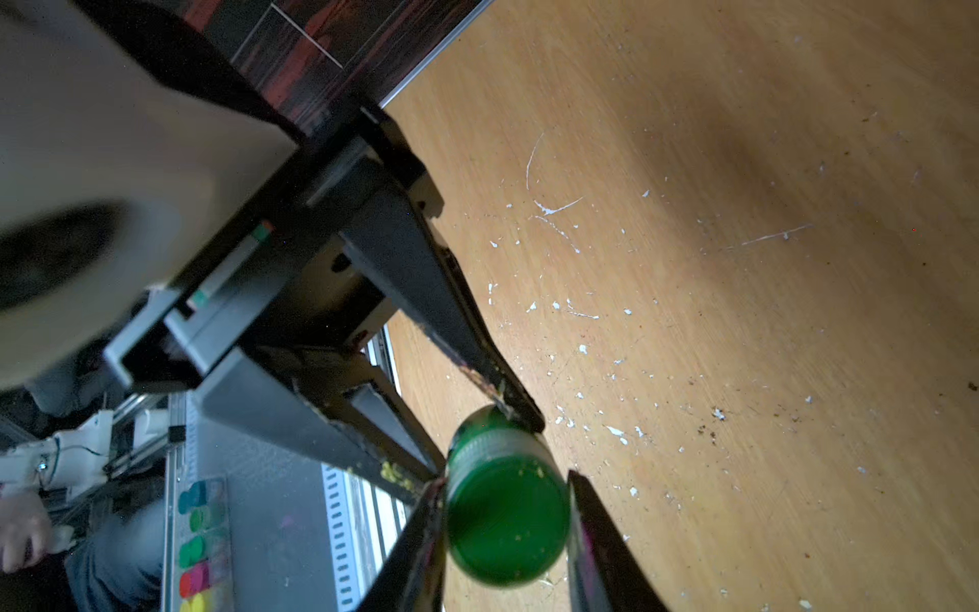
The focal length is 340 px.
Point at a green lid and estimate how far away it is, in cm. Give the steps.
Location: (508, 489)
Opposite edges: (447, 499), (567, 499)
Apparent size = 567 − 447 = 120 px
Actual size ≈ 2.9 cm
Distance = focal length × actual size ÷ apparent size = 340 × 2.9 ÷ 120 = 8.2 cm
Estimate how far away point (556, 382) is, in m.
0.333
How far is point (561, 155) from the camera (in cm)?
37.7
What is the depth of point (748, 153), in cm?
29.0
